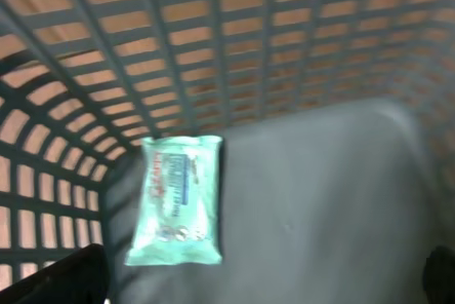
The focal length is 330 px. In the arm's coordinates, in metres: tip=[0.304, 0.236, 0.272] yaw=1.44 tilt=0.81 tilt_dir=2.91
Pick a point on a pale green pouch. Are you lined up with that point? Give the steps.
Pale green pouch: pixel (174, 239)
Spot straight below the gripper: (237, 267)
Error right in the picture ≈ -0.061 m
Error up in the picture ≈ 0.024 m
Picture right, in the arm's axes = (cos(yaw), sin(yaw)) = (cos(1.44), sin(1.44)) = (0.130, 0.991)
Picture up, in the arm's axes = (-sin(yaw), cos(yaw)) = (-0.991, 0.130)
Move = error right × picture right + error up × picture up = -0.061 × (0.130, 0.991) + 0.024 × (-0.991, 0.130) = (-0.032, -0.057) m
Goal = tip + move = (0.304, 0.236) + (-0.032, -0.057) = (0.272, 0.179) m
Length of the move = √((-0.032)² + (-0.057)²) = 0.065 m
Lined up (within 0.02 m)? 0.065 ≥ 0.02, so no
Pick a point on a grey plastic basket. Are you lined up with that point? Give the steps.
Grey plastic basket: pixel (96, 55)
Spot straight below the gripper: (237, 267)
Error right in the picture ≈ -0.101 m
Error up in the picture ≈ 0.128 m
Picture right, in the arm's axes = (cos(yaw), sin(yaw)) = (cos(1.44), sin(1.44)) = (0.130, 0.991)
Picture up, in the arm's axes = (-sin(yaw), cos(yaw)) = (-0.991, 0.130)
Move = error right × picture right + error up × picture up = -0.101 × (0.130, 0.991) + 0.128 × (-0.991, 0.130) = (-0.140, -0.083) m
Goal = tip + move = (0.304, 0.236) + (-0.140, -0.083) = (0.164, 0.153) m
Length of the move = √((-0.140)² + (-0.083)²) = 0.163 m
Lined up (within 0.02 m)? 0.163 ≥ 0.02, so no
